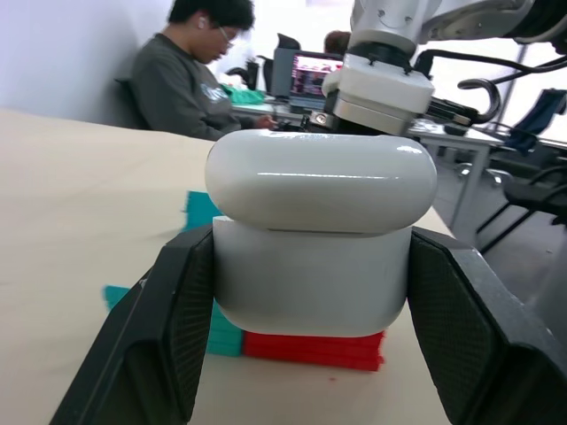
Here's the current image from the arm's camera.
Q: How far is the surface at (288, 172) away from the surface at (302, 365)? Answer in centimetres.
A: 15.7
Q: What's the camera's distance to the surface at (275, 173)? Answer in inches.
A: 2.9
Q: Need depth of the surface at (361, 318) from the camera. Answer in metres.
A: 0.086
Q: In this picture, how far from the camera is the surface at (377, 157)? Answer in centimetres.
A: 7.7
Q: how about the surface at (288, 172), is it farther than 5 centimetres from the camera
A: yes
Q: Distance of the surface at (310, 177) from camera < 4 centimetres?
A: no
